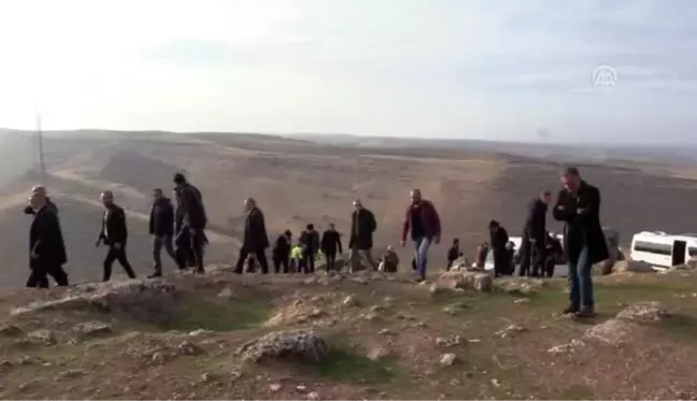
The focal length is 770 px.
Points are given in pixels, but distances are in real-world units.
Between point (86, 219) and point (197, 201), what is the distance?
70.3 ft

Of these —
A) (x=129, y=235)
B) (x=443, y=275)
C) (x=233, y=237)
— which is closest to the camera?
(x=443, y=275)

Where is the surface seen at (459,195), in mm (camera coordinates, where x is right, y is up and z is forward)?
(7180, 347, 49375)

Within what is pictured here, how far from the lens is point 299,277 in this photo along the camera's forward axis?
11477 mm

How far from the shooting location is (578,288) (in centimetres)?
866

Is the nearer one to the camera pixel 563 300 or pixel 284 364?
pixel 284 364

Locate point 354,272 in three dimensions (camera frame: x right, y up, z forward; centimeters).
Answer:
(10, -120, 1277)

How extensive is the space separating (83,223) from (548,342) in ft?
87.6

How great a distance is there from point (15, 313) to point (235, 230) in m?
30.4

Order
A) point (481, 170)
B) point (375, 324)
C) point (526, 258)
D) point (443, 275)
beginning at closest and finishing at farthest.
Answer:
point (375, 324) < point (443, 275) < point (526, 258) < point (481, 170)

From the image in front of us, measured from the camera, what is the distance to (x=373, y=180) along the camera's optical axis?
2298 inches

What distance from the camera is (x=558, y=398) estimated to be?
21.3 feet

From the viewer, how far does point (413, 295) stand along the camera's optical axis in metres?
9.84

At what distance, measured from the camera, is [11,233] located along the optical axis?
29047mm

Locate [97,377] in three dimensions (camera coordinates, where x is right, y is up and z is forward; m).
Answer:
(-2.25, -1.59, 6.86)

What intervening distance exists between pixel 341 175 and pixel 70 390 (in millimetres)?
54499

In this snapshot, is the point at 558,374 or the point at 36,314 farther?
the point at 36,314

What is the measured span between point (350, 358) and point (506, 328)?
1.86 meters

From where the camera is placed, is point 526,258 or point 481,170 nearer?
point 526,258

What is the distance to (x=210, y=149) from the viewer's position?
3115 inches

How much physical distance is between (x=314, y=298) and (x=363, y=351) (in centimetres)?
227

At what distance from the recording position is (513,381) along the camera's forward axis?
6.85 meters

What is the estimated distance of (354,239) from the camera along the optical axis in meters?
13.7
